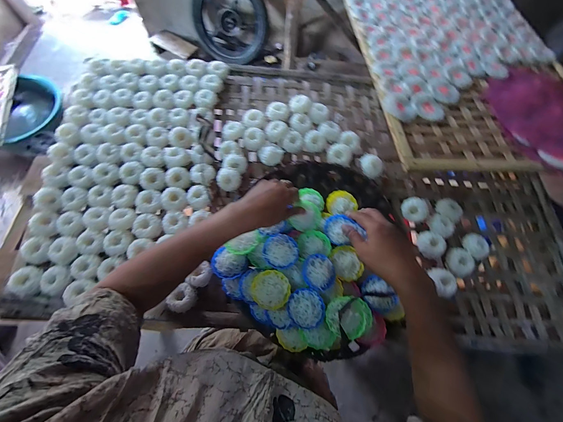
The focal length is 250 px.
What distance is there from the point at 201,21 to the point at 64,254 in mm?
2060

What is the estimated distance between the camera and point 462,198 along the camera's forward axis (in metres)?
0.58

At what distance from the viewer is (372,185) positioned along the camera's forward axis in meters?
0.56

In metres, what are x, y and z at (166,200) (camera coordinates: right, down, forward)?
(-0.232, -0.021, 0.506)

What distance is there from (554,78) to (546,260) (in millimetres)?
549

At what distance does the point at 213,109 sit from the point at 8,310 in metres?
0.56

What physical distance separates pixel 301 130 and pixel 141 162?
1.205 ft

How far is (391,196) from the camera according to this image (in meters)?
0.57

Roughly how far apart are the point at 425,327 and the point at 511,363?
59.19 inches

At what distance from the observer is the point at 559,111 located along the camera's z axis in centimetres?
63.9

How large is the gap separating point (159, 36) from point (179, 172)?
2.15m

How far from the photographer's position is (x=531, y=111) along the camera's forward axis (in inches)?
24.80

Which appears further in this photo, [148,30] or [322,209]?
[148,30]

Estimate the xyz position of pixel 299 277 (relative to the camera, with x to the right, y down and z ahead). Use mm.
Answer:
(32, 116, 437)

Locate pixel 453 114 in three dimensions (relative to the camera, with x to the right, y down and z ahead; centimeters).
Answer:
(41.5, -23.3, 60.4)

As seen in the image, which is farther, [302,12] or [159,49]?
[159,49]

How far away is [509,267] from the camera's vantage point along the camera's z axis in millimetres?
531

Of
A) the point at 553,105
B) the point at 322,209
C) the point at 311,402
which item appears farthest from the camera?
the point at 553,105

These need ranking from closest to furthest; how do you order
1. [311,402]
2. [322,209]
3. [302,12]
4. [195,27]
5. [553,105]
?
[311,402], [322,209], [553,105], [302,12], [195,27]

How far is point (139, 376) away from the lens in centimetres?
23.5

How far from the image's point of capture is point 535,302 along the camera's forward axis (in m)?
0.50

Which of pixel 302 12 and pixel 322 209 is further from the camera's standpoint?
pixel 302 12

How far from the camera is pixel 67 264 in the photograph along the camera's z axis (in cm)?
46.5
